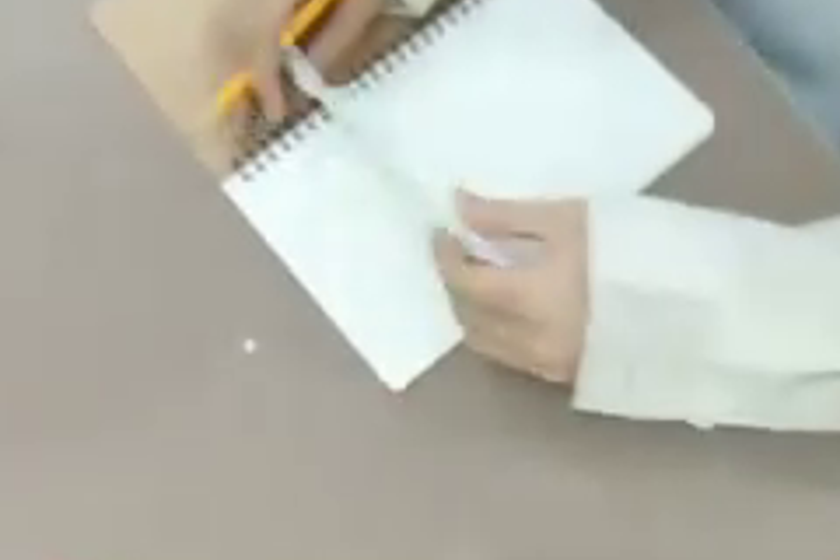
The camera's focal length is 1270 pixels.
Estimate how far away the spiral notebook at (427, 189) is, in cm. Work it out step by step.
True size ≈ 20.9 cm
Edges: (305, 291), (620, 30)
Size in the image = √((620 - 305)² + (291 - 30)²) = 409 px
Depth = focal length · true size / size in the image = 1270 · 20.9 / 409 = 64.9 cm
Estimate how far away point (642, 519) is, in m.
0.569
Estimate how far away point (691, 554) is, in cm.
56.4
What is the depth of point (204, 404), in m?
0.581
